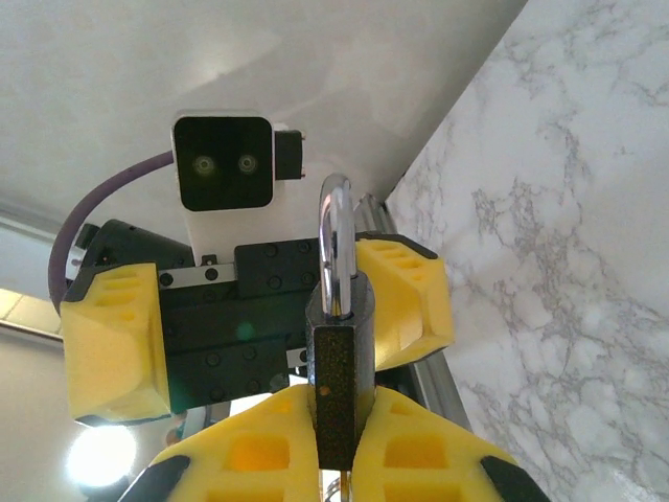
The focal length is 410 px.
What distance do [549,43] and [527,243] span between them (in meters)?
0.220

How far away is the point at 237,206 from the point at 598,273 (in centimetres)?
24.3

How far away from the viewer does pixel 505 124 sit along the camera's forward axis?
1.398 ft

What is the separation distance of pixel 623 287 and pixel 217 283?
24.7 centimetres

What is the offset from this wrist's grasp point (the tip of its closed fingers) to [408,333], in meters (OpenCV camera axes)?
(0.024, -0.009, 0.046)

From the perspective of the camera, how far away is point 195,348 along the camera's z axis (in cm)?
17.6

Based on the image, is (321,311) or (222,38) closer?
(321,311)

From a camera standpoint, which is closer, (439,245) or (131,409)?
(131,409)

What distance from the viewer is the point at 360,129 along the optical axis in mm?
622

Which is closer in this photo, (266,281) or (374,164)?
(266,281)

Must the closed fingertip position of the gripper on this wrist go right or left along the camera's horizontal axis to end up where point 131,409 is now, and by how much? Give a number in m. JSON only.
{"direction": "left", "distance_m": 0.054}

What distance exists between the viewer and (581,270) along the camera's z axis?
11.36 inches

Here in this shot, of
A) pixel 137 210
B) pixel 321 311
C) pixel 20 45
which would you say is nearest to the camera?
pixel 321 311

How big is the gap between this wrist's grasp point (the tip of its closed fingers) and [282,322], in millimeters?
98

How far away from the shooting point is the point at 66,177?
0.637 metres

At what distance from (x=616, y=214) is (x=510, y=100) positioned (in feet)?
0.669

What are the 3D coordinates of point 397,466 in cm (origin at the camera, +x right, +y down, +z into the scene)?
(1.0, 3.2, 6.2)

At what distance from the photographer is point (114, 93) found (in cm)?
56.4

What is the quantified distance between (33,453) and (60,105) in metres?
2.798

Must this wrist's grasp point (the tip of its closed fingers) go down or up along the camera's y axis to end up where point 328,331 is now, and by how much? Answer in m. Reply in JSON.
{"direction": "up", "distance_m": 0.024}

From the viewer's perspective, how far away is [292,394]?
0.087m

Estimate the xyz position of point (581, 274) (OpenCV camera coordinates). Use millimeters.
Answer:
(174, 14, 288)

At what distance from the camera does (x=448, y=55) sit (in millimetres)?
568

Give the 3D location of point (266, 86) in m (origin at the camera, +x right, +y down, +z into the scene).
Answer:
(-0.095, -0.234, 0.571)

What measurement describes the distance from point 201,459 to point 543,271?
313 mm

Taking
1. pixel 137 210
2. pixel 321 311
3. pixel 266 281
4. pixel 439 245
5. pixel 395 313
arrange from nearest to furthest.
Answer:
pixel 321 311
pixel 395 313
pixel 266 281
pixel 439 245
pixel 137 210

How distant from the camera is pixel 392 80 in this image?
58.1cm
